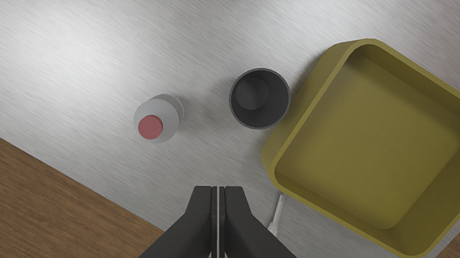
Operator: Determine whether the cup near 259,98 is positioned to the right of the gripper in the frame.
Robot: Yes
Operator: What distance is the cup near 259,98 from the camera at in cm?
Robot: 50.4 cm
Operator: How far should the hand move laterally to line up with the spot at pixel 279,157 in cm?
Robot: Right: 8.9 cm
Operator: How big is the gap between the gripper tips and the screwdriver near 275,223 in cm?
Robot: 43.3 cm
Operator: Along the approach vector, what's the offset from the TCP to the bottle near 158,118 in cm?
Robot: 24.9 cm
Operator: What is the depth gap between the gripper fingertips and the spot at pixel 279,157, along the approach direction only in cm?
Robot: 29.1 cm
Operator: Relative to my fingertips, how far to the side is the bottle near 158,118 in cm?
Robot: Left: 7.7 cm
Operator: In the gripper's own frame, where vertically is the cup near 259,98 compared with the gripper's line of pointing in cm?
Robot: Up: 0.2 cm
